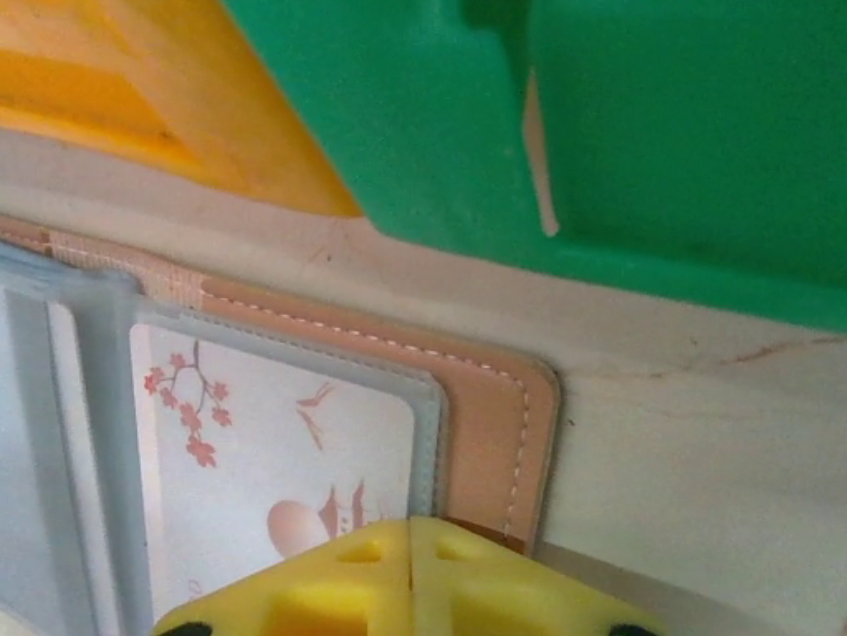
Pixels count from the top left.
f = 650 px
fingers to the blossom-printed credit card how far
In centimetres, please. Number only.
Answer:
2.6
